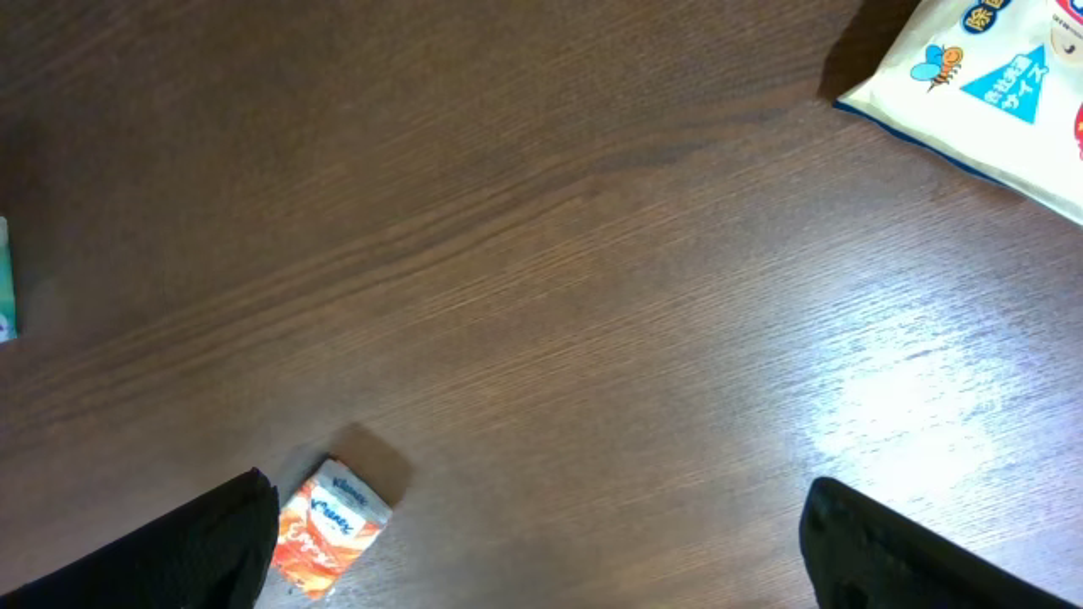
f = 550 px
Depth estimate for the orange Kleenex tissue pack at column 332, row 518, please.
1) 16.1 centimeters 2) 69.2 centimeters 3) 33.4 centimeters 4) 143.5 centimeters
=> 3)
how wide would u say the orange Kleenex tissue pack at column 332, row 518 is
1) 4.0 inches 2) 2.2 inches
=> 2)
